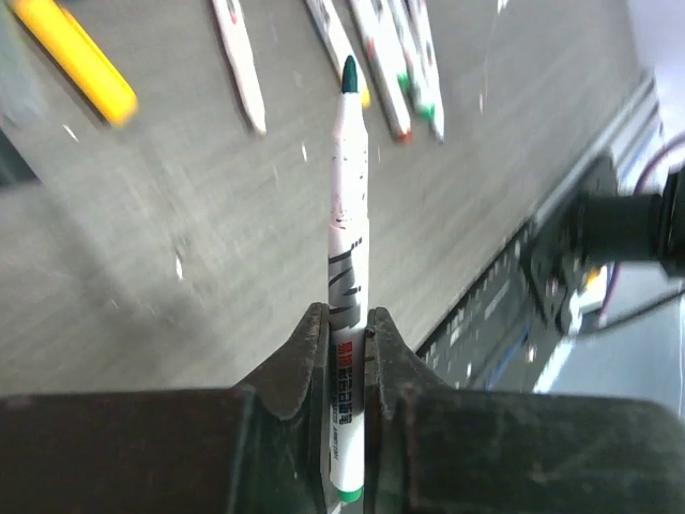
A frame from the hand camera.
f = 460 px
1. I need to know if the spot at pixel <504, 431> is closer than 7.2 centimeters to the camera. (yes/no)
yes
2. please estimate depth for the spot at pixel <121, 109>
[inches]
6.0 inches
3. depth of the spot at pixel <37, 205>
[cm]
14.6 centimeters
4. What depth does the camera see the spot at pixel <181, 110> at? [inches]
6.9 inches
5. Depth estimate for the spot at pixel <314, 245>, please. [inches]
8.6 inches
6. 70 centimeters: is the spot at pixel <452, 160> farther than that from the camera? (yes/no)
no
